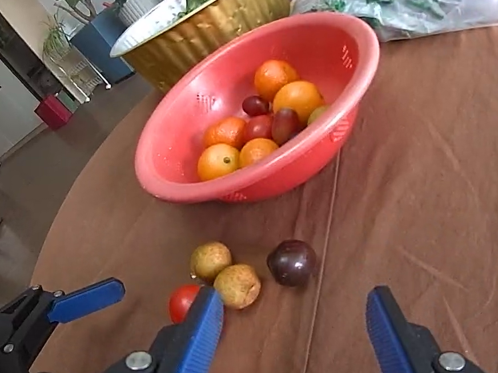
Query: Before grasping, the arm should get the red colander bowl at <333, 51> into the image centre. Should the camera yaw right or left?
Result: right
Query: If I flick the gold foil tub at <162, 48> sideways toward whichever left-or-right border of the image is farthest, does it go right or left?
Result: right
